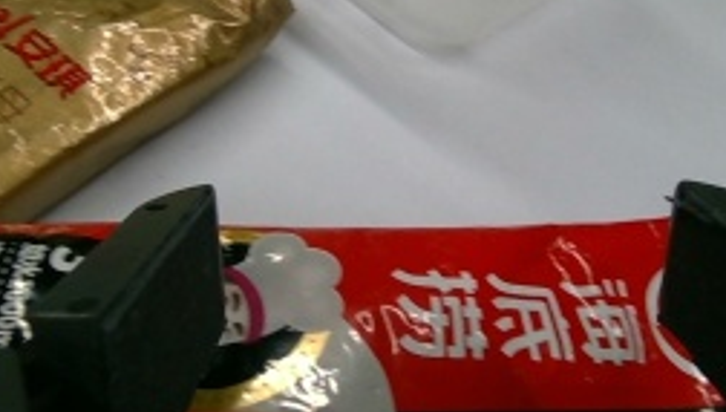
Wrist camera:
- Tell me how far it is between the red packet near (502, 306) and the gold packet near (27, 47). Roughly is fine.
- 13 cm
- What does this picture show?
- It shows a red packet with white Chinese characters between two black gripper fingers, with a gold packet nearby on a white surface.
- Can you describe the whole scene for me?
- Two black gripper fingers reach in from the left and right over a red packet printed with upside-down white Chinese characters. A shiny gold packet with red lettering lies at the top left, and part of something pale and translucent shows at the top edge. Everything rests on a plain white surface.
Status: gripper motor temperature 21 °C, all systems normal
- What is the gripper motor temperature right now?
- It's 21 °C.
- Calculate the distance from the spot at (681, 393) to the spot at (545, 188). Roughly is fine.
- 8 cm
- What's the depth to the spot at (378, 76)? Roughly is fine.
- 21 cm
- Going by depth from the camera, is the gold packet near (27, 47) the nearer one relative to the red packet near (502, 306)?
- No
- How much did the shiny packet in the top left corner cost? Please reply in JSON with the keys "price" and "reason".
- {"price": null, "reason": "The photo doesn't show what it cost, so I can't tell."}
